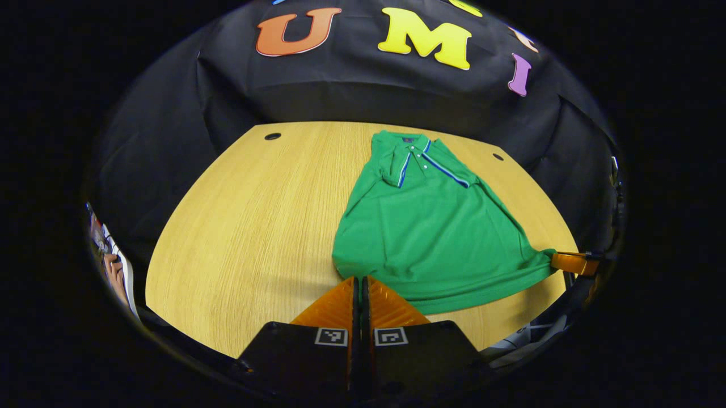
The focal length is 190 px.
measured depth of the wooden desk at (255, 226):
24 centimeters
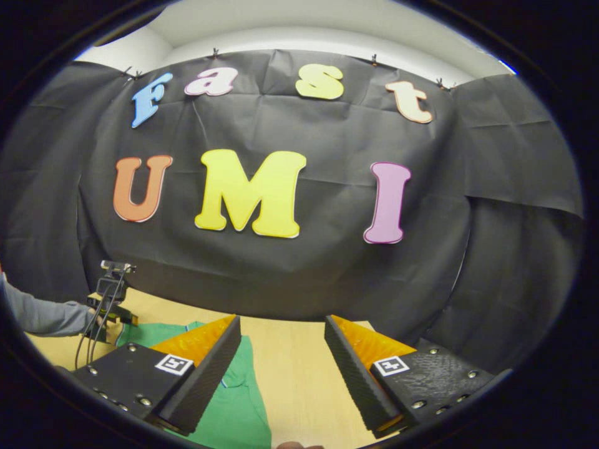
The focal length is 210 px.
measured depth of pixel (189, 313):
56 centimeters
